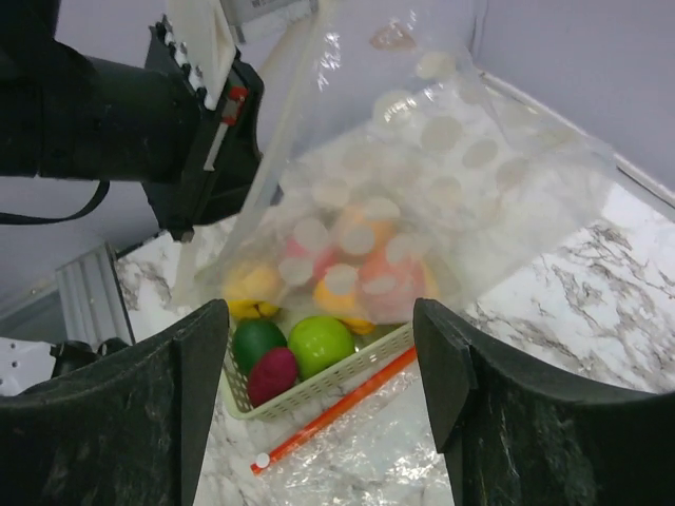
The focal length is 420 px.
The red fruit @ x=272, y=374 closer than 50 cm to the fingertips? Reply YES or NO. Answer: YES.
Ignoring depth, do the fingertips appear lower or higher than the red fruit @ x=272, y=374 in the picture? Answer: Higher.
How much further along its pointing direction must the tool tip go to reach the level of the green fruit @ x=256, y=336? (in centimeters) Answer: 15.8 cm.
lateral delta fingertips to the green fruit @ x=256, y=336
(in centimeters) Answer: 8.8 cm left.
